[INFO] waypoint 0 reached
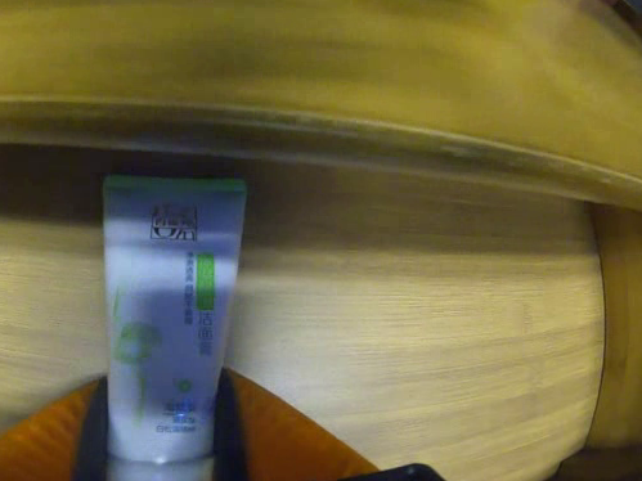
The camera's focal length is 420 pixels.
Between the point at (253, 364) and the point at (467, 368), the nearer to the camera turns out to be the point at (253, 364).
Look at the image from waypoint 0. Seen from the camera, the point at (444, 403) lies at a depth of 19.3 cm.
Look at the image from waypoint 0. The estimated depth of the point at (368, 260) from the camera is 20.6 cm.
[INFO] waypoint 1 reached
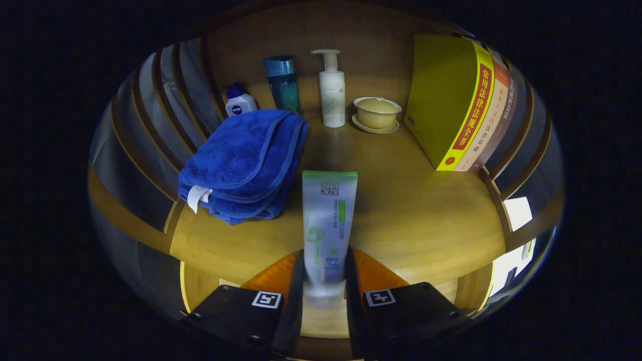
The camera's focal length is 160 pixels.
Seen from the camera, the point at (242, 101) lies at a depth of 27.6 cm.
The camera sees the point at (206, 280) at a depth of 15.9 cm.
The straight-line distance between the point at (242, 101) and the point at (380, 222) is 37.6 cm.
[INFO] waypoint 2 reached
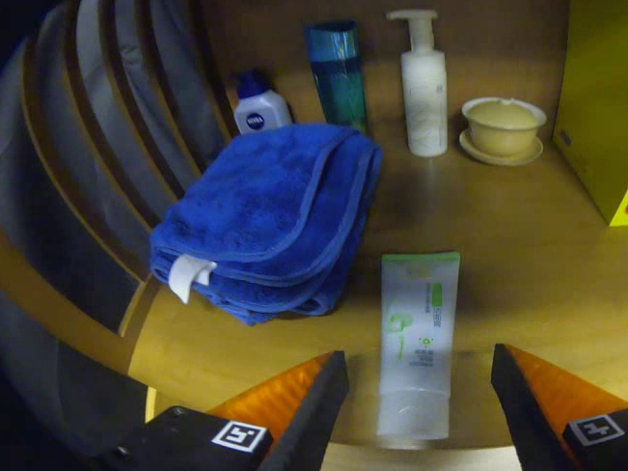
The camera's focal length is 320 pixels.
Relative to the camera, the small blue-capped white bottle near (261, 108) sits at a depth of 35.9 cm.
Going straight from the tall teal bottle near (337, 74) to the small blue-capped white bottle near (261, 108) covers 10.5 cm.
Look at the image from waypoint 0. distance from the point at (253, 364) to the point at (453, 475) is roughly 13.5 cm
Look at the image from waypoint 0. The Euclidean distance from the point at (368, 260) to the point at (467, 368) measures 8.6 cm.
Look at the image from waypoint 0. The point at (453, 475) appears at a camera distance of 18.2 cm.
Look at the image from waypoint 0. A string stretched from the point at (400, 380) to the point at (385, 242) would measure 7.7 cm.
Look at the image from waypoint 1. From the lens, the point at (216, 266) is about 17.7 cm away.
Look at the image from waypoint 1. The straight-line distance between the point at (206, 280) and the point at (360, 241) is 24.6 cm.
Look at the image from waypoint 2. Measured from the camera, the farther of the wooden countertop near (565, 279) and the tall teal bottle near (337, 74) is the tall teal bottle.
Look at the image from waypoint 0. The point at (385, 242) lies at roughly 21.2 cm from the camera.
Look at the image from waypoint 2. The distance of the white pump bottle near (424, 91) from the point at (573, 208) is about 20.4 cm.
